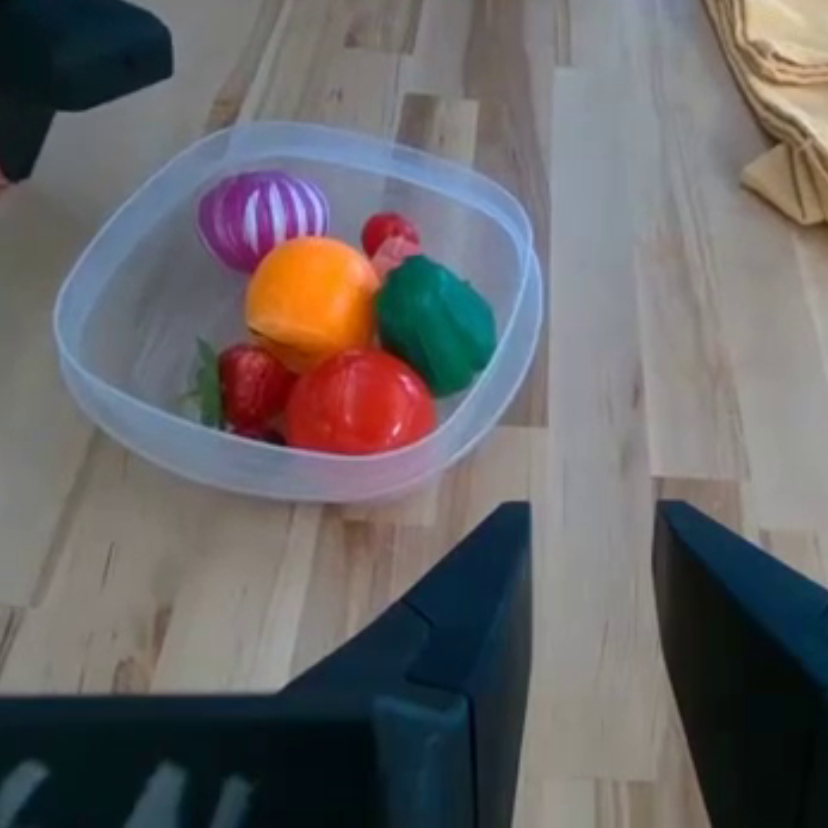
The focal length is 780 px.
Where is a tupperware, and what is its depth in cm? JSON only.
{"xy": [132, 411], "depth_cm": 27.4}
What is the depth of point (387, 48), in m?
0.475
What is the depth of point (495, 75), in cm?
47.5
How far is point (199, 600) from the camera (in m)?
0.271
